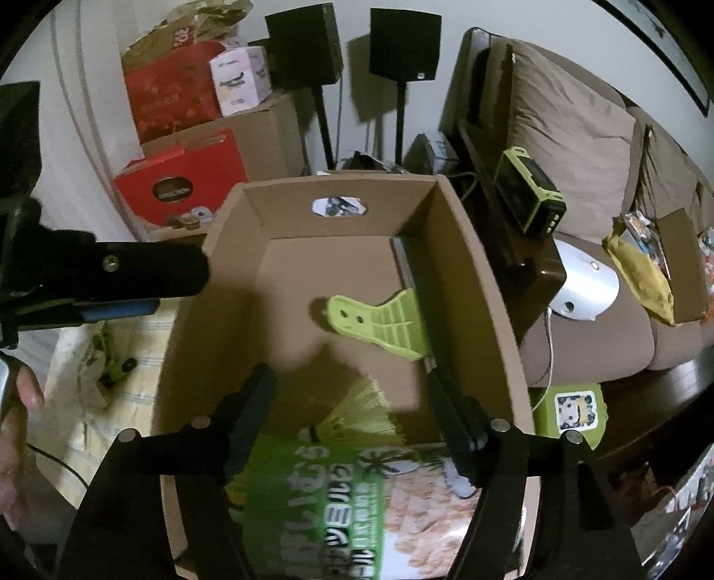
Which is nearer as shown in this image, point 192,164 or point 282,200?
point 282,200

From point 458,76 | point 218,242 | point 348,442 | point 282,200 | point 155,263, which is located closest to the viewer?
point 155,263

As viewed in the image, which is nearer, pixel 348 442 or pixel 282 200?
pixel 348 442

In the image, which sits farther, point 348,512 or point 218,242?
point 218,242

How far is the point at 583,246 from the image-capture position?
1.864 ft

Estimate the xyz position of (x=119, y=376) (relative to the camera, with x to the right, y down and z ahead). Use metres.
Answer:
(-0.276, 0.097, 0.232)

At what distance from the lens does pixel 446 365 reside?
0.231m

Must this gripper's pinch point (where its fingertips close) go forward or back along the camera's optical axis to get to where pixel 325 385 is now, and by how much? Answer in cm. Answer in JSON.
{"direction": "forward", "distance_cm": 10.4}

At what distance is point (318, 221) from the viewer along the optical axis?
1.029 ft

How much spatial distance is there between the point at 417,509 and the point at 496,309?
136mm

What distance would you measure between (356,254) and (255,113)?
1.383 ft

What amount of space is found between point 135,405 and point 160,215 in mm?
523

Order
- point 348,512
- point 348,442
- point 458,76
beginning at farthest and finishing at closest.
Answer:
point 458,76, point 348,442, point 348,512

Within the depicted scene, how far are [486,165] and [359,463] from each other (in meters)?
0.605

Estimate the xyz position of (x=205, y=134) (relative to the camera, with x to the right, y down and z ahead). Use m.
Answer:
(-0.323, -0.361, 0.477)

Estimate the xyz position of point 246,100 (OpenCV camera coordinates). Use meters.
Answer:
(-0.233, -0.441, 0.472)

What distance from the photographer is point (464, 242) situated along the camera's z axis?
0.211 meters

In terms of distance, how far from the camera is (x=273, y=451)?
0.131m

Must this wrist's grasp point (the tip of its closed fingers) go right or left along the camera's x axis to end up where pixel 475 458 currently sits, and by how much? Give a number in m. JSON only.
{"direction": "right", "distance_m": 0.035}

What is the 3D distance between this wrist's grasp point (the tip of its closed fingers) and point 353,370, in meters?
0.115

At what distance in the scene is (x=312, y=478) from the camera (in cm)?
11.4

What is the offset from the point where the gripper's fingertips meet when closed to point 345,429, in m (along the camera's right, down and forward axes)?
(-0.004, 0.057, 0.046)

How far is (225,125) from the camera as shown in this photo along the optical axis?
1.553 feet

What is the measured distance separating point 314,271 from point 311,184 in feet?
0.316

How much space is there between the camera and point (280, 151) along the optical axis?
0.554 meters

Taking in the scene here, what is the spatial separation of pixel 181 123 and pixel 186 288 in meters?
0.634

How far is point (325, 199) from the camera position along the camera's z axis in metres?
0.287
